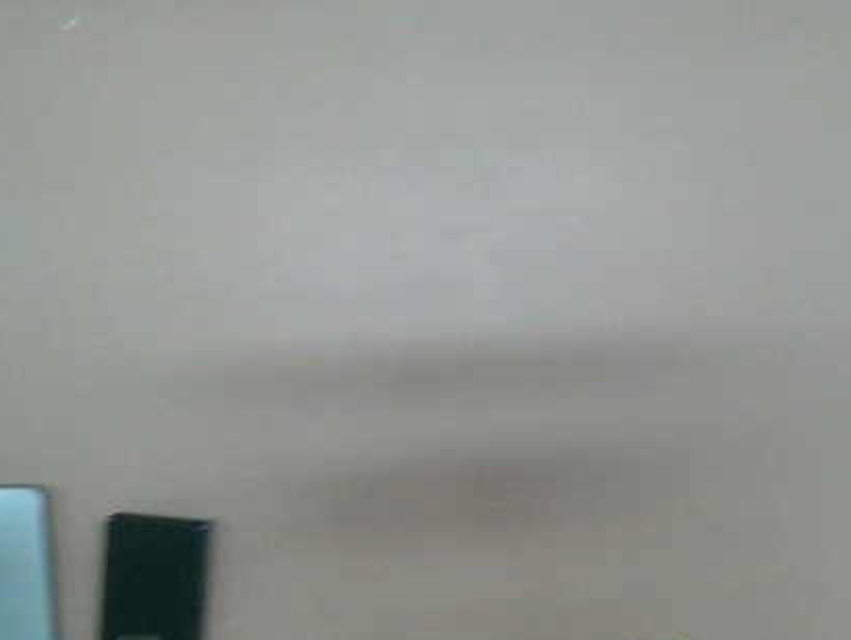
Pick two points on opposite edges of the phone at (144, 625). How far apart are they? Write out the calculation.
Real size ≈ 7.2 cm
Opposite edges: (100, 622), (204, 630)
Size in the image = √((204 - 100)² + (630 - 622)²) = 104 px
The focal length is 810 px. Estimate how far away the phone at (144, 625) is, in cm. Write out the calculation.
Distance = focal length · real size / size in the image = 810 · 7.2 / 104 = 56.1 cm
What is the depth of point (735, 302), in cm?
54.6
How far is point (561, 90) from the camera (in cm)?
52.8
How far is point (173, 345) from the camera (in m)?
0.542
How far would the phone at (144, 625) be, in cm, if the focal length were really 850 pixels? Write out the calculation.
Distance = focal length · real size / size in the image = 850 · 7.2 / 104 = 58.8 cm
